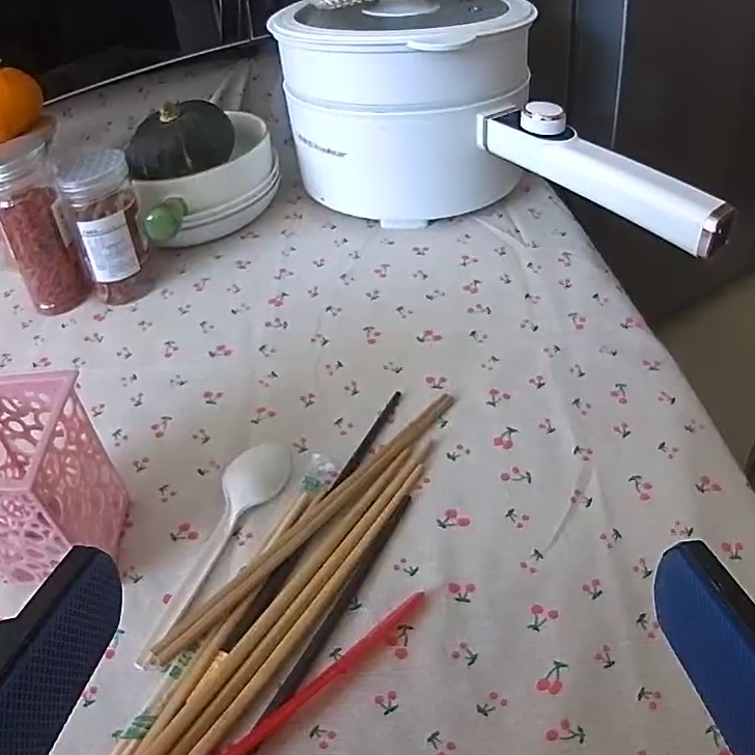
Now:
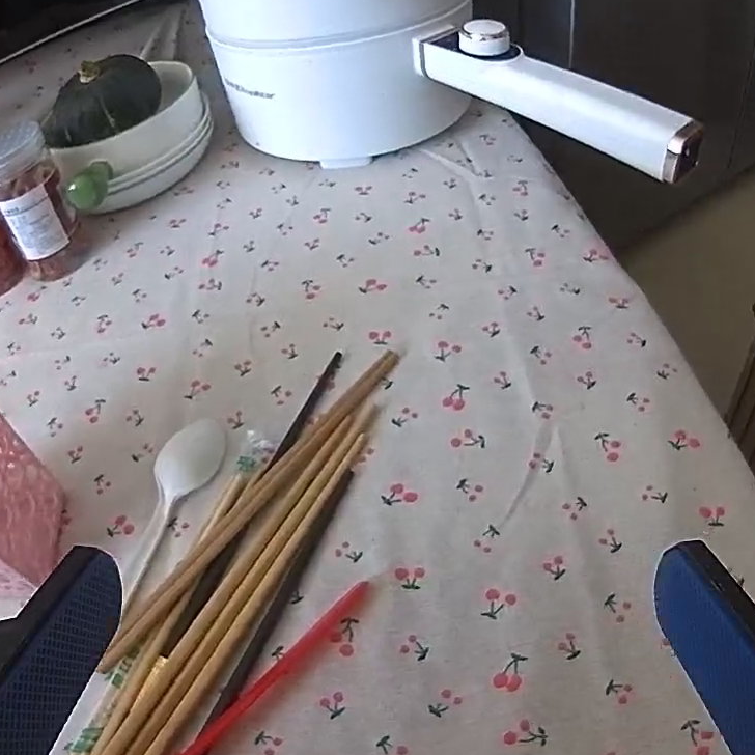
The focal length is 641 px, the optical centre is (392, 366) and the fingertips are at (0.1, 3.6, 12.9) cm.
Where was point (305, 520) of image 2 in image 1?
[366, 537]
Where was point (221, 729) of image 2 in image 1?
[277, 721]
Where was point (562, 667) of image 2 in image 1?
[599, 675]
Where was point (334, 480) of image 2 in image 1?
[393, 504]
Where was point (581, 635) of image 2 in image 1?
[616, 647]
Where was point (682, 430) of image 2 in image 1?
[706, 476]
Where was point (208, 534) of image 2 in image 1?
[273, 544]
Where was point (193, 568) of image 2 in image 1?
[257, 574]
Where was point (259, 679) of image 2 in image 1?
[317, 677]
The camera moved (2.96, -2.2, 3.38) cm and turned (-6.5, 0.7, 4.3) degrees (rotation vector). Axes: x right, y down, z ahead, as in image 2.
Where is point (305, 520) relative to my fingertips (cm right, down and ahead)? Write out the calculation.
Same point in image 1: (366, 537)
Lens distortion: small
With the camera's turn undone = (366, 537) rotated by (6.5, -0.7, -4.3) degrees = (369, 463)
Disparity in x = 369 − 305 = 64 px
Pixels from centre = 369 − 392 = -23 px
Depth = (focal length × move right − pixels from centre × move ahead) ÷ disparity = (641 × 2.96 − (-23) × 3.38) ÷ 64 = (1897.36 − (-77.74)) ÷ 64 = 1975.1 ÷ 64 = 30.9 cm
Right of the camera ≈ -4.3 cm
Down from the camera ≈ 7.7 cm
From the fingertips = (right, down, depth) − fingertips = (-4.3, 7.7, 30.9) − (0.1, 3.6, 12.9) = (-4.4, 4.1, 18.0) cm
Between the fingers? no
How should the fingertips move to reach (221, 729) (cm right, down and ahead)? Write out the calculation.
Same point in image 1: (277, 721)
Lens distortion: too large to triangulate
Estimated depth ≈ 23.3 cm
Right of the camera ≈ -7.3 cm
Down from the camera ≈ 15.4 cm
From the fingertips = (right, down, depth) − fingertips = (-7.3, 15.4, 23.3) − (0.1, 3.6, 12.9) = (-7.4, 11.8, 10.4) cm
Between the fingers? no
